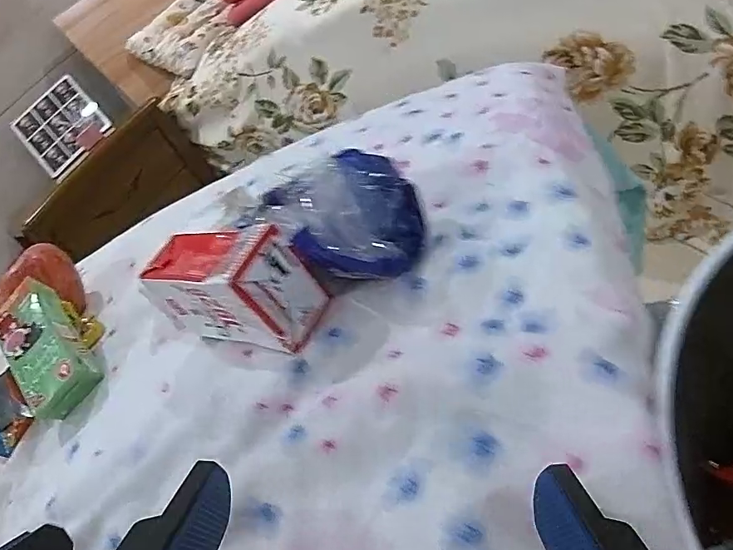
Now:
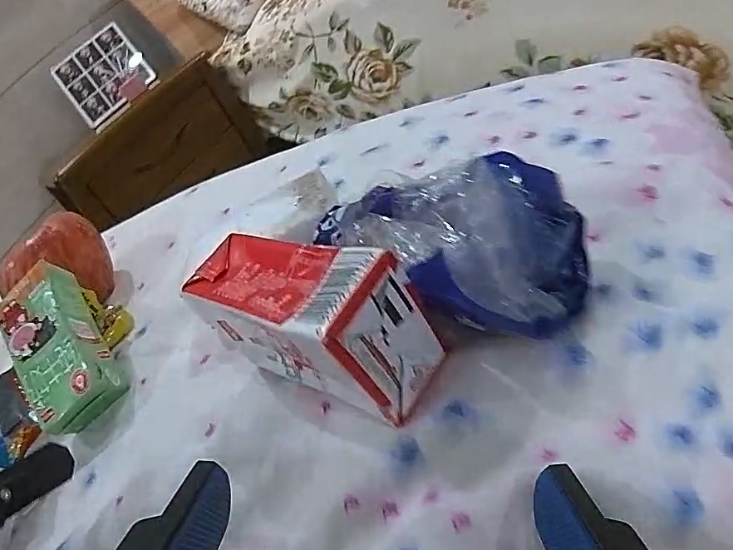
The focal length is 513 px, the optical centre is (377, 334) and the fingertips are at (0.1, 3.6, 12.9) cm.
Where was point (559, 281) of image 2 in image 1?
[398, 233]
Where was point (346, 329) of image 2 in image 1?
[244, 277]
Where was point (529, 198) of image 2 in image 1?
[369, 177]
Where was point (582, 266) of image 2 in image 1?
[417, 222]
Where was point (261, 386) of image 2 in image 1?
[203, 349]
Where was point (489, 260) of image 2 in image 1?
[340, 222]
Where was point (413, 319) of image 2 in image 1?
[297, 273]
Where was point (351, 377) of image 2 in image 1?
[254, 314]
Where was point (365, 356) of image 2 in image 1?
[261, 297]
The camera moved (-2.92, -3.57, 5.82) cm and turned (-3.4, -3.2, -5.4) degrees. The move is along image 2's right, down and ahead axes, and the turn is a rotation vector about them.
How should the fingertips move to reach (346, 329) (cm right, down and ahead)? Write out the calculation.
Match in image 1: (244, 277)
Lens distortion: small
Corrected for the turn = (244, 277) rotated by (3.4, 3.2, 5.4) degrees = (280, 236)
Disparity in y = 236 - 329 = -93 px
Pixels from centre = 236 - 334 = -98 px
Depth = (focal length * move down - pixels from centre * move ahead) / disparity = (513 * (-3.57) - (-98) * 5.82) / (-93) = (-1831.41 - (-570.36)) / (-93) = -1261.05 / (-93) = 13.6 cm
Right of the camera = (x - centre x) * depth / focal length = (346 - 377) * 13.6 / 513 = -0.8 cm
Down from the camera = (y - centre y) * depth / focal length = (329 - 334) * 13.6 / 513 = -0.1 cm
From the fingertips = (right, down, depth) - fingertips = (-0.8, -0.1, 13.6) - (0.1, 3.6, 12.9) = (-0.9, -3.7, 0.7) cm
Would closing now pinch that exact spot? no
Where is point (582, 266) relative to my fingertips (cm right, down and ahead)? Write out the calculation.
Match in image 1: (417, 222)
Lens distortion: too large to triangulate
Depth ~ 14.6 cm
Right of the camera ~ 6.2 cm
Down from the camera ~ -2.1 cm
From the fingertips = (right, down, depth) - fingertips = (6.2, -2.1, 14.6) - (0.1, 3.6, 12.9) = (6.1, -5.7, 1.7) cm
Would closing now pinch that exact spot? no
